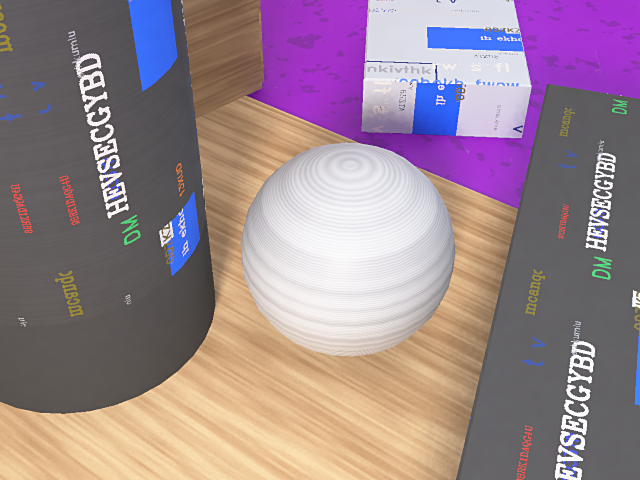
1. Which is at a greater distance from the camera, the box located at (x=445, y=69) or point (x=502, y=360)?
The box located at (x=445, y=69)
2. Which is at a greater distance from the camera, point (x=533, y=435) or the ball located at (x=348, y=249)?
The ball located at (x=348, y=249)
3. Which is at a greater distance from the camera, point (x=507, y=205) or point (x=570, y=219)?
Point (x=507, y=205)
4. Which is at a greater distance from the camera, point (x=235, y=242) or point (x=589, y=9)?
Point (x=589, y=9)
